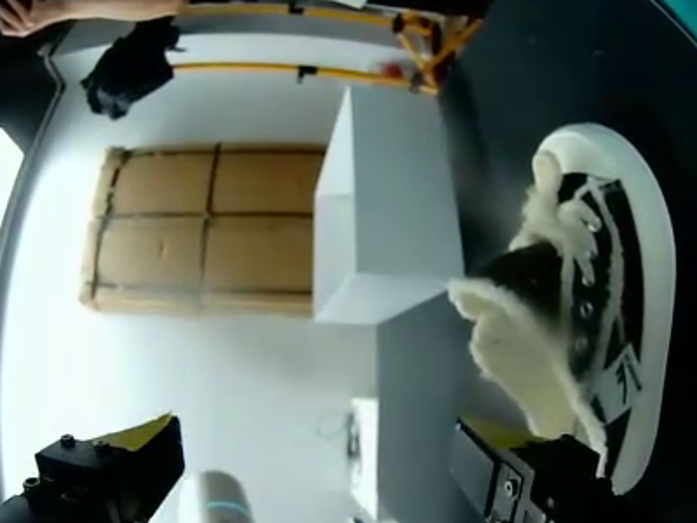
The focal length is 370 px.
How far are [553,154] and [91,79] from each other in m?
1.723

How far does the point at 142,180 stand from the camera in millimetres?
1548

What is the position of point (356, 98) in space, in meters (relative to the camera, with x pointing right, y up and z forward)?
(0.015, 0.233, 0.491)

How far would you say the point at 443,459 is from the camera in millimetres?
435

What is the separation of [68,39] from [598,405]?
2861 mm

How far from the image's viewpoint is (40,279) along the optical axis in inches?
55.35

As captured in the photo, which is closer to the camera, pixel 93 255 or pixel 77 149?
pixel 93 255

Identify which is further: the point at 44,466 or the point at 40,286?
the point at 40,286

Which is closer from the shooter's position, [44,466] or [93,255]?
[44,466]

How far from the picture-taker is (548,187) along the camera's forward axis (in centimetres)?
19.8

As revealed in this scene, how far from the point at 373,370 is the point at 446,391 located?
1.153 metres

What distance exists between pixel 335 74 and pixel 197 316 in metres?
1.205

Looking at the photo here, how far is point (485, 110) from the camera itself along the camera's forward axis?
39.7 cm

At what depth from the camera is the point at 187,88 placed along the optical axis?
1855mm

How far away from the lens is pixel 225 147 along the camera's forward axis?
5.449ft

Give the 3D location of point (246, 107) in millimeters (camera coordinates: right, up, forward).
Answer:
(-541, 858, 1848)

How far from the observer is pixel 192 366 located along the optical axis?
1.444 m

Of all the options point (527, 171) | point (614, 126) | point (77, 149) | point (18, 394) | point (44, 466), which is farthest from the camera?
point (77, 149)

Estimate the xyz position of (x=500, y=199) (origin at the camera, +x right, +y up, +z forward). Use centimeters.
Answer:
(16.5, 6.9, 37.1)

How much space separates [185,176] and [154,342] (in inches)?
30.68

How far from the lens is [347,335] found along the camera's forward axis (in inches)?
62.81

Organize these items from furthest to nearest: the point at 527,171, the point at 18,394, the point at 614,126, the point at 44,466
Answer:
the point at 18,394 > the point at 527,171 > the point at 614,126 > the point at 44,466

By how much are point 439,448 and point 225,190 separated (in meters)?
1.441
